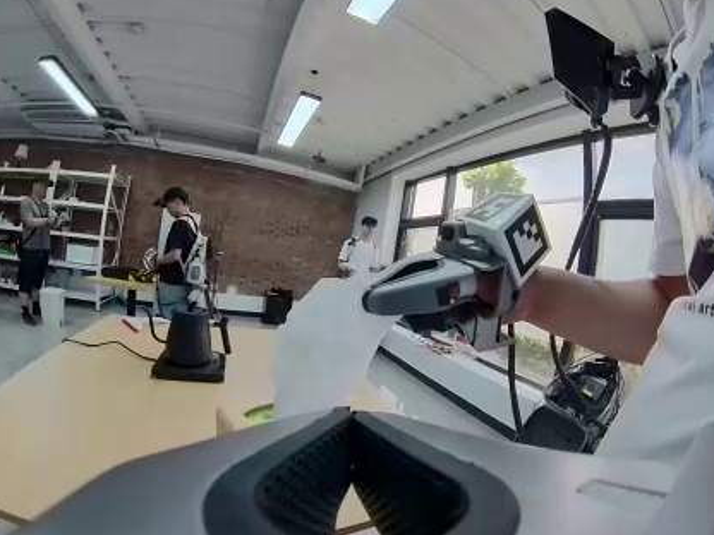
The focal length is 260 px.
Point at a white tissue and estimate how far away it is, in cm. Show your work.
Position in the image: (328, 336)
Opposite edges: (279, 329), (364, 373)
Apparent span = √((364 - 279)² + (373 - 329)²) = 96 px
Physical span ≈ 8.9 cm
Depth = focal length × physical span / apparent span = 260 × 8.9 / 96 = 24.1 cm
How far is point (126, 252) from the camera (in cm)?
329.4
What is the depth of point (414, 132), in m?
2.90
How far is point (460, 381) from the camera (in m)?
2.26
